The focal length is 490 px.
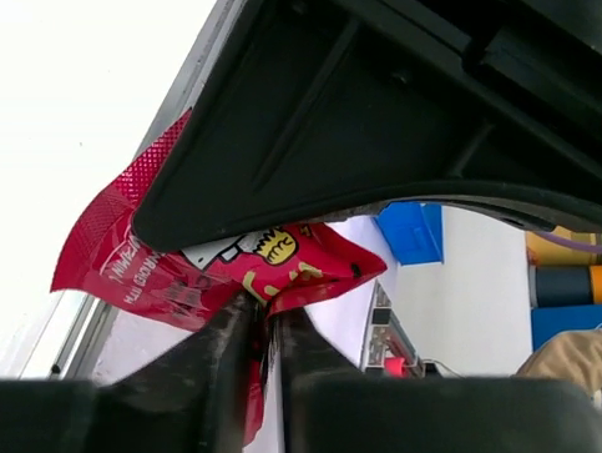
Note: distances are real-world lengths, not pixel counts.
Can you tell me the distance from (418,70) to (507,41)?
2.0 centimetres

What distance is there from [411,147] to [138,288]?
8.6cm

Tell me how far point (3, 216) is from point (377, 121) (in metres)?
0.245

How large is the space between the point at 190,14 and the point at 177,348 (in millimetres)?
435

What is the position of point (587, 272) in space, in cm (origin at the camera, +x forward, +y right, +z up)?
(207.9, 120.3, -19.5)

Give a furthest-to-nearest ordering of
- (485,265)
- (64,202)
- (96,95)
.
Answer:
(485,265) > (96,95) > (64,202)

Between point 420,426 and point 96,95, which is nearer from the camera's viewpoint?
point 420,426

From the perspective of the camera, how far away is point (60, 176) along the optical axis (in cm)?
31.4

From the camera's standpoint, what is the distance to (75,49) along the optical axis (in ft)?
1.104

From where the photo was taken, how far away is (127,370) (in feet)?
1.113

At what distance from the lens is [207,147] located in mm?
129

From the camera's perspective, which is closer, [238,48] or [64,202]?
[238,48]

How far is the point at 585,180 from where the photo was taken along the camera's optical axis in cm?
11.1

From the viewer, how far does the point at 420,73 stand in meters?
0.114

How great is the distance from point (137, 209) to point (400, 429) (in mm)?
115

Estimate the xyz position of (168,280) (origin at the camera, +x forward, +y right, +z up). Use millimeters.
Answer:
(140, -38, -16)

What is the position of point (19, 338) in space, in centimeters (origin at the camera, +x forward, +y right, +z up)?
(27.5, -16.4, -6.5)

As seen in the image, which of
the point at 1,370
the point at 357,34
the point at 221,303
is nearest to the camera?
the point at 357,34

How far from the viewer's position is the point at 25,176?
0.956ft

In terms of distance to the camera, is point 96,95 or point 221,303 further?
point 96,95

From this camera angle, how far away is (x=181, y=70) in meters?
0.441

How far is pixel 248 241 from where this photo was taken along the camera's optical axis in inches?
5.24

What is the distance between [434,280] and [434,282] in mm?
10
